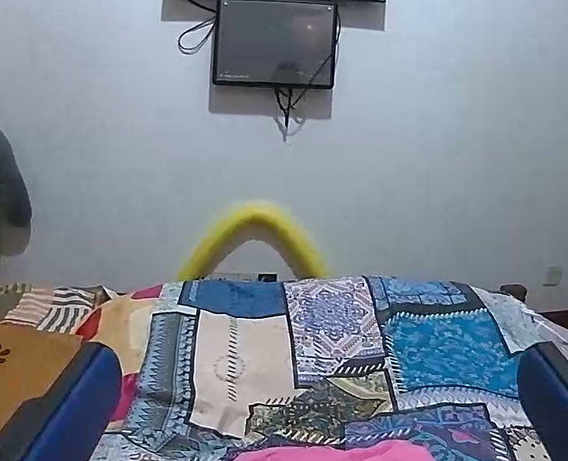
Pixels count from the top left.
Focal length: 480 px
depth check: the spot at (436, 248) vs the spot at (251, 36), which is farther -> The spot at (436, 248)
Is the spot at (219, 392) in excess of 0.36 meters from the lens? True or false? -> True
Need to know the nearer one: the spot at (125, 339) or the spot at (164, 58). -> The spot at (125, 339)
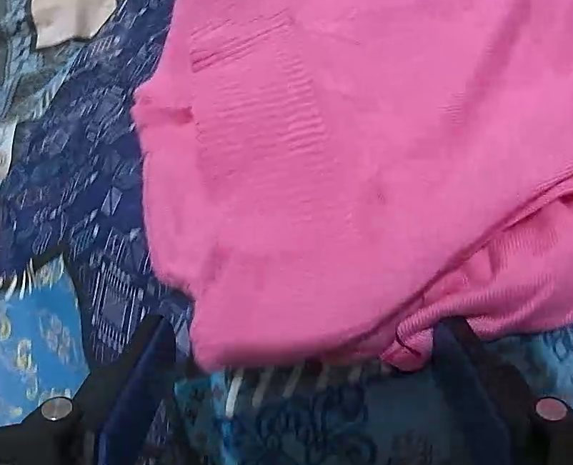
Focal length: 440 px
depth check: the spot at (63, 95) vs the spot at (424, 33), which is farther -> The spot at (63, 95)
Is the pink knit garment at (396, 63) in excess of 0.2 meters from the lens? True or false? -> False
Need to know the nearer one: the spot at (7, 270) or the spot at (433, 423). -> The spot at (433, 423)
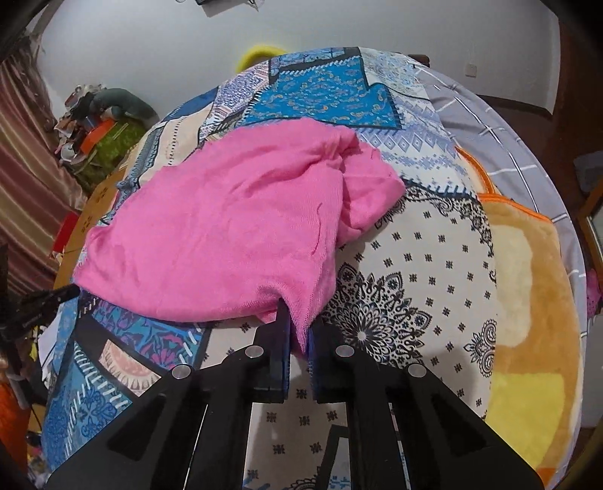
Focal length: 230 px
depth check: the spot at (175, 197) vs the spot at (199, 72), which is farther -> The spot at (199, 72)
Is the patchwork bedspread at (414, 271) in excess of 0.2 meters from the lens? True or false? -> False
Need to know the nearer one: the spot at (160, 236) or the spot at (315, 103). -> The spot at (160, 236)
